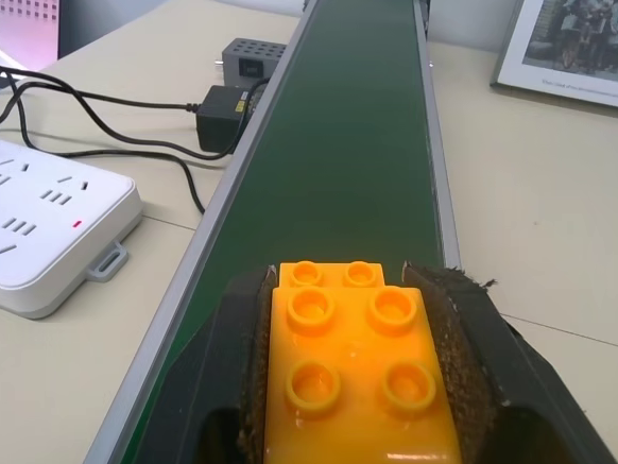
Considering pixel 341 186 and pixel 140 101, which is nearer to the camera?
pixel 341 186

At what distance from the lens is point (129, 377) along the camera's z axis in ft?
0.40

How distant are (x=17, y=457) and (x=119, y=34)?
0.48 m

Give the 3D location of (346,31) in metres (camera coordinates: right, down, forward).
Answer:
(0.032, -0.170, 0.355)

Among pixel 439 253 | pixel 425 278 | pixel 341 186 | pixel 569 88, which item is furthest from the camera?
pixel 569 88

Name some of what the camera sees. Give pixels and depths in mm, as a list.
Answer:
- conveyor [359, 141]: 223 mm
- white power strip [32, 233]: 217 mm
- orange-yellow block [355, 382]: 76 mm

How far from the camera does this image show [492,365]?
62mm

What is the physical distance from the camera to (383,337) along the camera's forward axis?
0.275 ft

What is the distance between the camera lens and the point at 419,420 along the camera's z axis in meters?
0.07

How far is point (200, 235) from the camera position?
0.17 meters

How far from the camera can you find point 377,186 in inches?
7.67

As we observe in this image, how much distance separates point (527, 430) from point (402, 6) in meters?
0.44

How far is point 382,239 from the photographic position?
6.64 inches

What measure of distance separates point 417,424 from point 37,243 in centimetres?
21.4

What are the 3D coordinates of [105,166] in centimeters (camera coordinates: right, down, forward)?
(-15.3, -5.0, 31.3)

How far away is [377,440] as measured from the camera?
6.9cm

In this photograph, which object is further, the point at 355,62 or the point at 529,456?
the point at 355,62

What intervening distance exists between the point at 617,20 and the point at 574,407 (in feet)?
1.59
